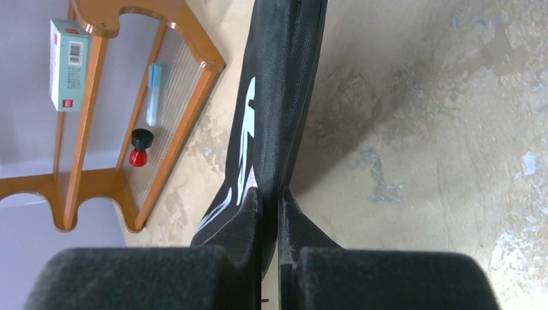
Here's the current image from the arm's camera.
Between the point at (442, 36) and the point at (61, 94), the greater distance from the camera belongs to the point at (61, 94).
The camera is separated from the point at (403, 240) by 273 mm.
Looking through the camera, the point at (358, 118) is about 296 mm away.
